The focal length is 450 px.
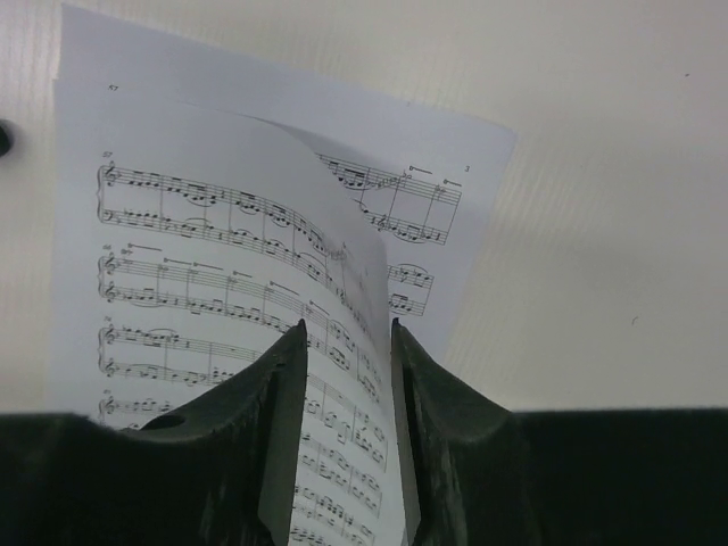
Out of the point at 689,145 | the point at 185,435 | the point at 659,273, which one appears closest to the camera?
the point at 185,435

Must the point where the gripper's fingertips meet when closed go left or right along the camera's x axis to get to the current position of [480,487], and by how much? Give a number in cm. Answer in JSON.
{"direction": "right", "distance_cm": 1.9}

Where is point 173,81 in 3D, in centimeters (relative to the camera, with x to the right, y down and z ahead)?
(-8.9, -8.9, 20.4)

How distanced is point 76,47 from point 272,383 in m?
0.190

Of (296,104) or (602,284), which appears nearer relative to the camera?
(296,104)

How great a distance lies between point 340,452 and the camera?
0.274m

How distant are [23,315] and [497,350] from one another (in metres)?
0.261

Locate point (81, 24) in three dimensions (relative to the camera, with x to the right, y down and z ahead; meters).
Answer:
(-0.126, -0.111, 0.194)

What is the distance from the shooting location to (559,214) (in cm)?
23.5

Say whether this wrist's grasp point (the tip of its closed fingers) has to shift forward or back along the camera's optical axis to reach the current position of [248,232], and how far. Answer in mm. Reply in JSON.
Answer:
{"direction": "forward", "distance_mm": 78}

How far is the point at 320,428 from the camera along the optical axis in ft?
0.875

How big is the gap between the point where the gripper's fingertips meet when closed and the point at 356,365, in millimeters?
111

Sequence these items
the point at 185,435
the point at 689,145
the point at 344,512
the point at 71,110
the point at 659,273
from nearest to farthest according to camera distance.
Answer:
the point at 185,435
the point at 71,110
the point at 689,145
the point at 659,273
the point at 344,512

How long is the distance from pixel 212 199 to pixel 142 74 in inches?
2.48

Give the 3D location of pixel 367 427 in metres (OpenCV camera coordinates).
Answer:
(0.000, 0.092, 0.269)

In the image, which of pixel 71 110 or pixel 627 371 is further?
pixel 627 371

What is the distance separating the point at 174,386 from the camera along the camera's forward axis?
9.96 inches

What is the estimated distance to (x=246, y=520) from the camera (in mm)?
85

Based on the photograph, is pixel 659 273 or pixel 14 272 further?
pixel 659 273

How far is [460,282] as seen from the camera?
0.798 ft

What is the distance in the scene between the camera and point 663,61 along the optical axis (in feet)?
0.701

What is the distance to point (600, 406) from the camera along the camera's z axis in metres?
0.275

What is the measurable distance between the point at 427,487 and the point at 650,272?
21.9 centimetres

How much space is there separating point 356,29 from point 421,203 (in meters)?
0.086

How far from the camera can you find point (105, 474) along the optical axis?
0.045m

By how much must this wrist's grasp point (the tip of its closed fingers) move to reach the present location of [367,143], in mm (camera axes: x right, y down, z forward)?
(6, -84, 68)

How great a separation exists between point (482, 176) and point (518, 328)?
0.089 m
